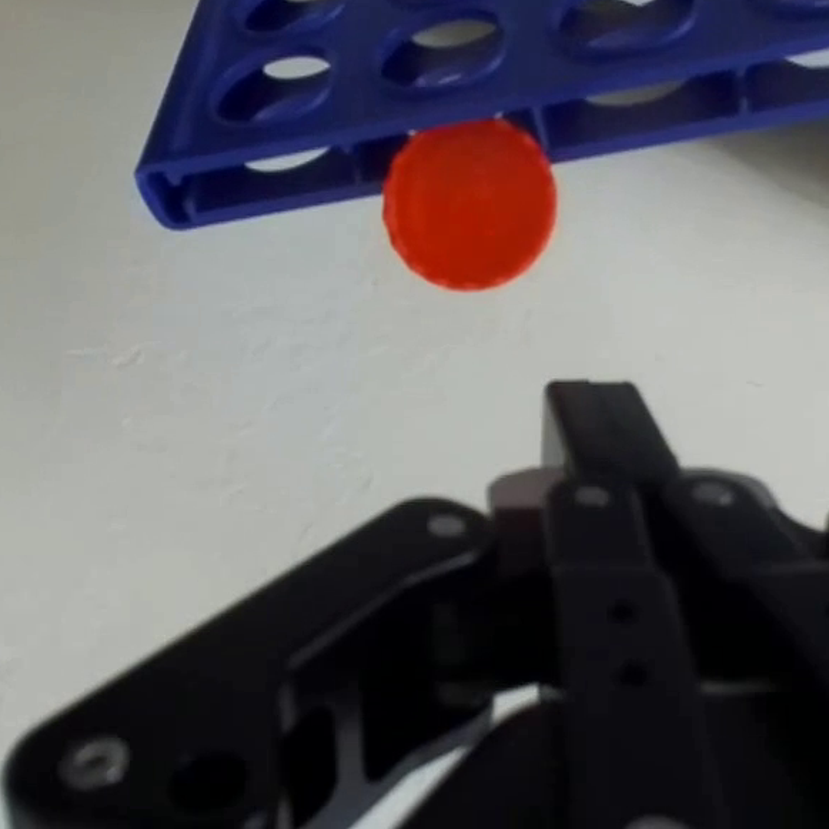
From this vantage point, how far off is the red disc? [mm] approx. 188mm
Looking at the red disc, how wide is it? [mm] approx. 31mm
